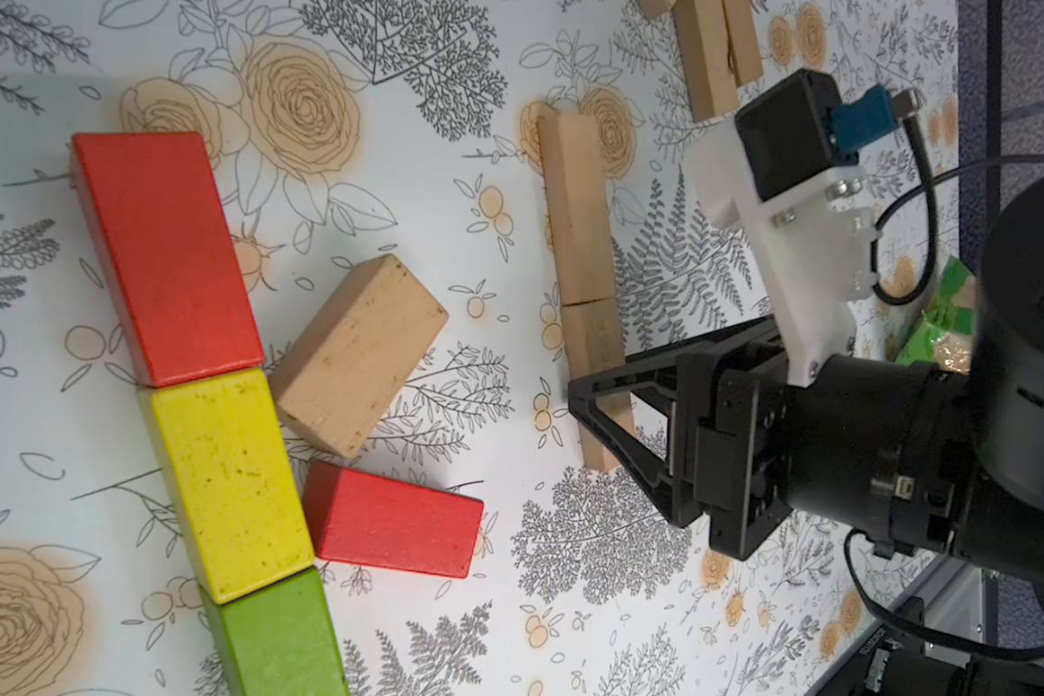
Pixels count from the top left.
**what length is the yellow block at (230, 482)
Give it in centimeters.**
5.9 centimeters

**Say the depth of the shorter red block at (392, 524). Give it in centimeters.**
20.5 centimeters

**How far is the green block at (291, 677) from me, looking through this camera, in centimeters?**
18.6 centimeters

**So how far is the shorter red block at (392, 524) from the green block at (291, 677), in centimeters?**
5.3 centimeters

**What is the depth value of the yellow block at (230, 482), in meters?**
0.172 meters

